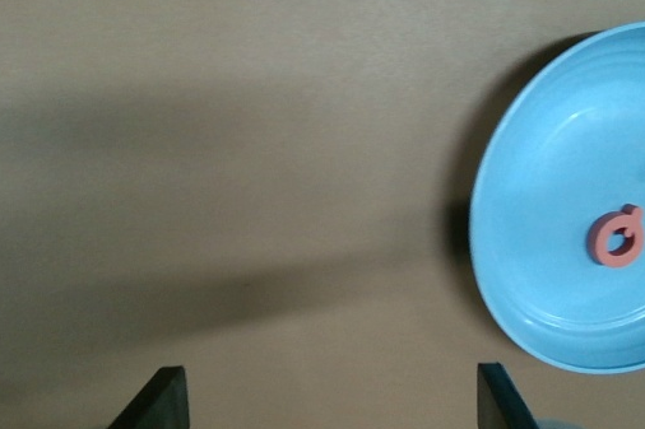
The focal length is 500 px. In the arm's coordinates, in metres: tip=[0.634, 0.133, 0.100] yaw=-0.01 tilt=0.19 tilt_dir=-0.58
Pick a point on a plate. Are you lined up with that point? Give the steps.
Plate: pixel (553, 318)
Where the gripper would land: (313, 262)
Offset right in the picture ≈ 0.142 m
Offset up in the picture ≈ -0.046 m
Picture right, in the arm's axes = (cos(yaw), sin(yaw)) = (cos(-0.01), sin(-0.01)) = (1.000, -0.010)
Picture up, in the arm's axes = (-sin(yaw), cos(yaw)) = (0.010, 1.000)
Move = offset right × picture right + offset up × picture up = 0.142 × (1.000, -0.010) + (-0.046) × (0.010, 1.000) = (0.142, -0.047) m
New position = tip + move = (0.634, 0.133) + (0.142, -0.047) = (0.776, 0.086) m
Distance to move = √(0.142² + (-0.047)²) = 0.150 m
Lined up (within 0.02 m)? 0.150 ≥ 0.02, so no
